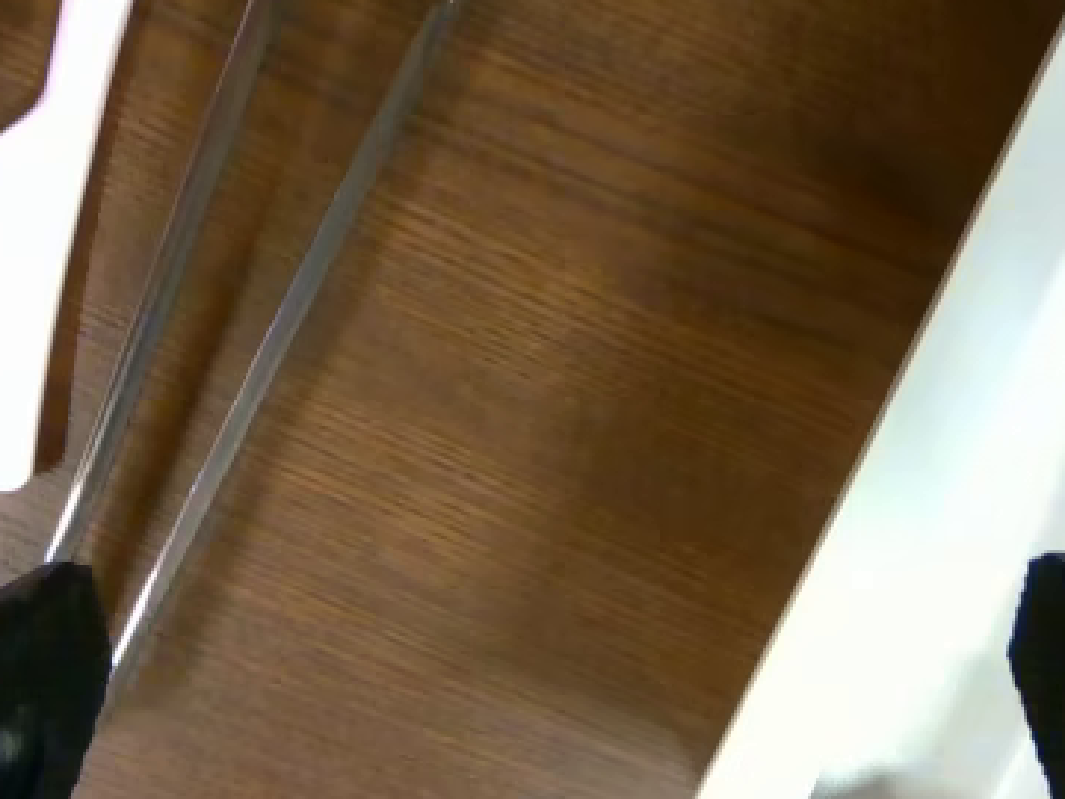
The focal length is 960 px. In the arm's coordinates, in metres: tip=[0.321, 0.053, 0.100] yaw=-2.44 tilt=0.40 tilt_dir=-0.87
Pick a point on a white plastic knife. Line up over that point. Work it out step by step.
White plastic knife: at (10, 241)
Where the gripper would land: (562, 402)
Gap right in the picture ≈ -0.114 m
Gap up in the picture ≈ 0.032 m
Picture right, in the arm's axes = (cos(yaw), sin(yaw)) = (cos(-2.44), sin(-2.44)) = (-0.764, -0.645)
Picture up, in the arm's axes = (-sin(yaw), cos(yaw)) = (0.645, -0.764)
Move = gap right × picture right + gap up × picture up = -0.114 × (-0.764, -0.645) + 0.032 × (0.645, -0.764) = (0.108, 0.049) m
New position = tip + move = (0.321, 0.053) + (0.108, 0.049) = (0.429, 0.102) m
Length of the move = √(0.108² + 0.049²) = 0.119 m
Lined up before the move (within 0.02 m)? 0.119 ≥ 0.02, so no
